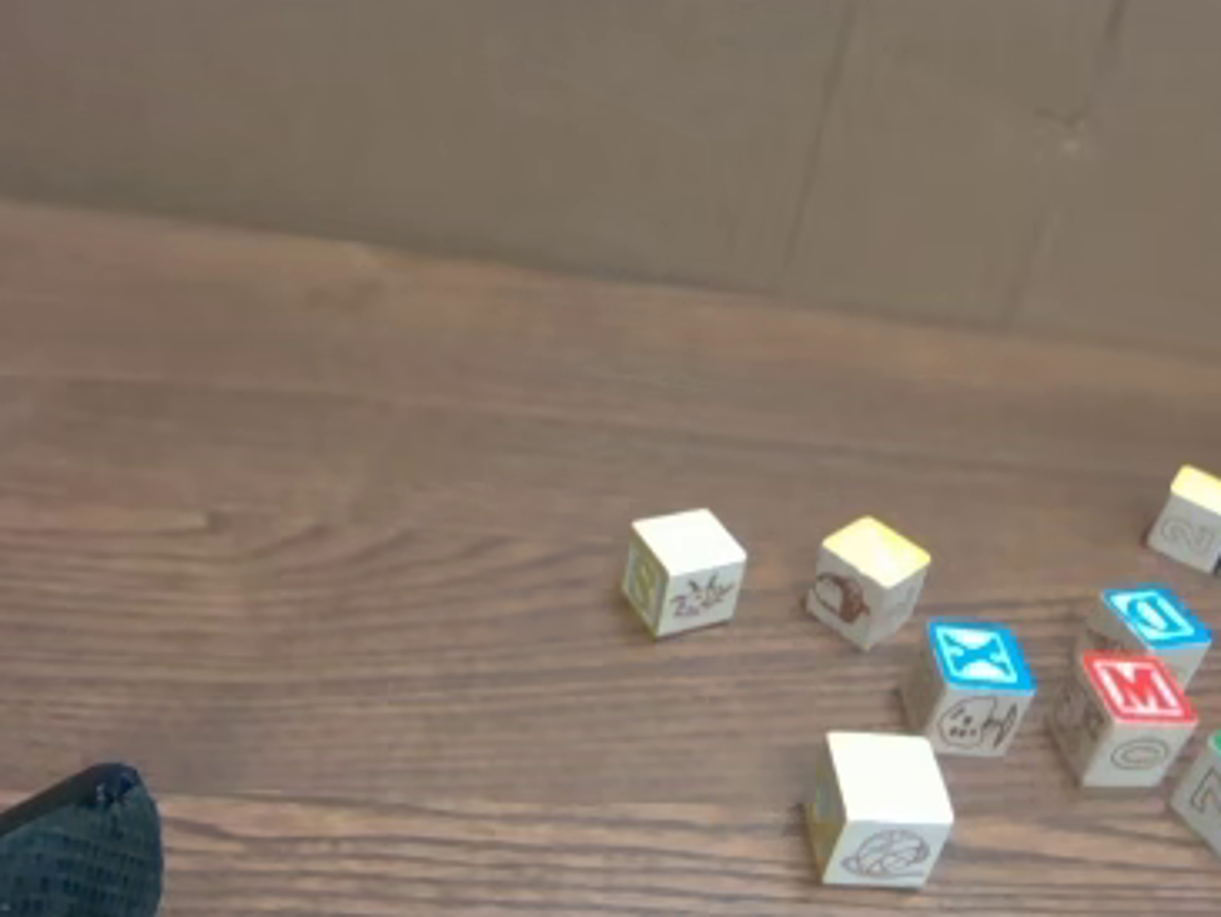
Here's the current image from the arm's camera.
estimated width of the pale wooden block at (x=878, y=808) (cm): 4.0
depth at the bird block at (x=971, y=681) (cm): 33.7
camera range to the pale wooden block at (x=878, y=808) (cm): 28.7
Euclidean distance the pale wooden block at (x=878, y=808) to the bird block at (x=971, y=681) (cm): 6.6
